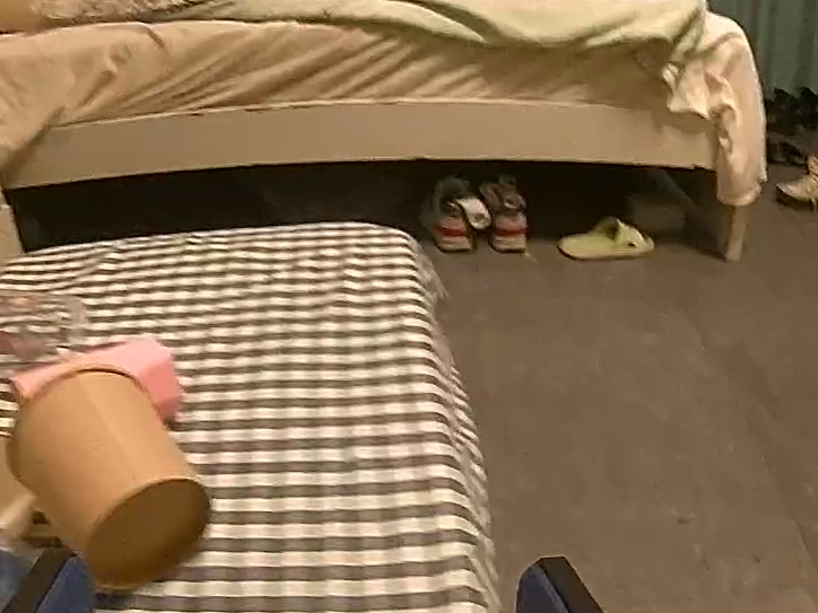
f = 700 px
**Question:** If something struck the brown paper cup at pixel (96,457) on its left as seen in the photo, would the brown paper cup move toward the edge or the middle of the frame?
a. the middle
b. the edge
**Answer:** a.

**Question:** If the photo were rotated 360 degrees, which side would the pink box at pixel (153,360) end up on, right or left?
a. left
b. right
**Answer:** a.

